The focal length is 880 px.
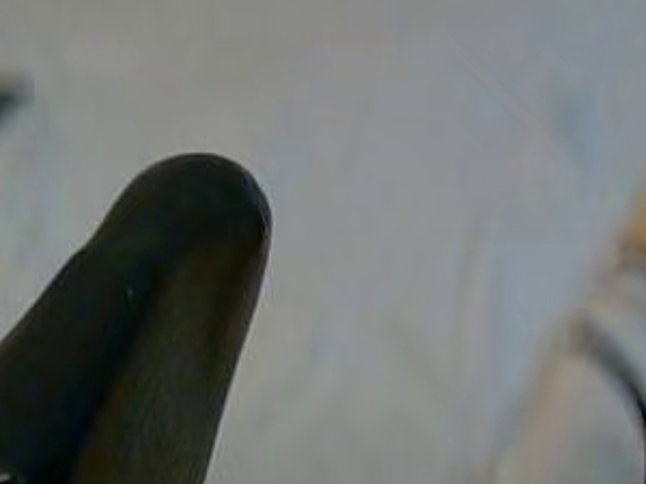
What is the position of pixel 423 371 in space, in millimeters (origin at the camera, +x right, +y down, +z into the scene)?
(39, 50, 349)

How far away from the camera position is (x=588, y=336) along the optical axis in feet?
1.083

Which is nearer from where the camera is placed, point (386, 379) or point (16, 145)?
point (386, 379)

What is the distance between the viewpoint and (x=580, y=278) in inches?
14.08

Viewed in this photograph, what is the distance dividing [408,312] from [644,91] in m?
0.196

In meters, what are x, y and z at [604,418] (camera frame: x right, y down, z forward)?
(0.099, 0.063, 0.310)

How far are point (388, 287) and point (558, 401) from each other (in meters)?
0.091

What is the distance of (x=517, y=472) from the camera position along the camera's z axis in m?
0.317

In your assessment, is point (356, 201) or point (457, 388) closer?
point (457, 388)

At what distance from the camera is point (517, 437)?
1.059ft

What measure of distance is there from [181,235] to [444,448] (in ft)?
0.855

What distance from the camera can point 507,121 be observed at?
0.461 metres

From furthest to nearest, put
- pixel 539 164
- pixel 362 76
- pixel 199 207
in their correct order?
pixel 362 76 → pixel 539 164 → pixel 199 207

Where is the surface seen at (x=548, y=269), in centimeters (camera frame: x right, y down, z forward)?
(9.4, 1.2, 36.7)

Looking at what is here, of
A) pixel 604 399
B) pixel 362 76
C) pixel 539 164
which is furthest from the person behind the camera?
pixel 362 76

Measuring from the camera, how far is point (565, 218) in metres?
0.388

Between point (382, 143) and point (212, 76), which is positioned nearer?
point (382, 143)

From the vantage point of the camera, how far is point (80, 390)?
0.219ft

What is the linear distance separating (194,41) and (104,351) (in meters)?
0.579

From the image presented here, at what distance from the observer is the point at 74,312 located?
73 millimetres

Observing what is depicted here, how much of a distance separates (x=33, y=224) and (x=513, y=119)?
0.831 ft

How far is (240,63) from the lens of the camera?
58.1cm
